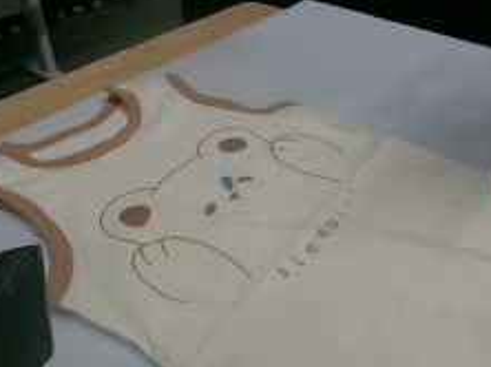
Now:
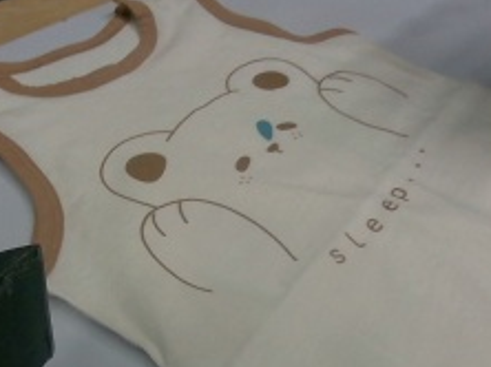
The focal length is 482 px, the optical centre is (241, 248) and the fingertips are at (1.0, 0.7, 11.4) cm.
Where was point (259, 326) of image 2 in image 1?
[222, 323]
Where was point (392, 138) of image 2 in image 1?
[328, 182]
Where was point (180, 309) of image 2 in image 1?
[163, 315]
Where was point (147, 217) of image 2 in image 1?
[136, 252]
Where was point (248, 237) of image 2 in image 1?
[214, 262]
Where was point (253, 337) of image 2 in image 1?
[218, 331]
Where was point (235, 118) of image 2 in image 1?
[204, 175]
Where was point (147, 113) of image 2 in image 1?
[135, 176]
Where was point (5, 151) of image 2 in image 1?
[26, 210]
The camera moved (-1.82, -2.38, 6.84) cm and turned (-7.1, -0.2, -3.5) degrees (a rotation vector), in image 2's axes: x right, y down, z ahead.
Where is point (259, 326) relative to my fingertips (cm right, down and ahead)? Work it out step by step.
Same point in image 1: (222, 323)
Lens distortion: small
Corrected for the turn = (222, 323) rotated by (7.1, 0.2, 3.5) degrees = (221, 261)
Shift in y = 261 - 326 = -65 px
Pixels from centre = 261 - 248 = 13 px
Depth = (focal length × move down - pixels from centre × move ahead) / shift = (482 × (-2.38) - 13 × 6.84) / (-65) = (-1147.16 - 88.92) / (-65) = -1236.08 / (-65) = 19.0 cm
Right of the camera = (x - centre x) × depth / focal length = (259 - 241) × 19.0 / 482 = 0.7 cm
Down from the camera = (y - centre y) × depth / focal length = (326 - 248) × 19.0 / 482 = 3.1 cm
From the fingertips = (right, down, depth) - fingertips = (0.7, 3.1, 19.0) - (1.0, 0.7, 11.4) = (-0.3, 2.4, 7.6) cm
Between the fingers? no
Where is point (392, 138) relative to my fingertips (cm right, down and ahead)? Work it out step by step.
Same point in image 1: (328, 182)
Lens distortion: small
Corrected for the turn = (328, 182) rotated by (7.1, 0.2, 3.5) degrees = (338, 125)
Shift in x = 338 - 392 = -54 px
Pixels from centre = 338 - 241 = 97 px
Depth = (focal length × move right - pixels from centre × move ahead) / shift = (482 × (-1.82) - 97 × 6.84) / (-54) = (-877.24 - 663.48) / (-54) = -1540.72 / (-54) = 28.5 cm
Right of the camera = (x - centre x) × depth / focal length = (392 - 241) × 28.5 / 482 = 8.9 cm
Down from the camera = (y - centre y) × depth / focal length = (138 - 248) × 28.5 / 482 = -6.5 cm
From the fingertips = (right, down, depth) - fingertips = (8.9, -6.5, 28.5) - (1.0, 0.7, 11.4) = (7.9, -7.2, 17.1) cm
Between the fingers? no
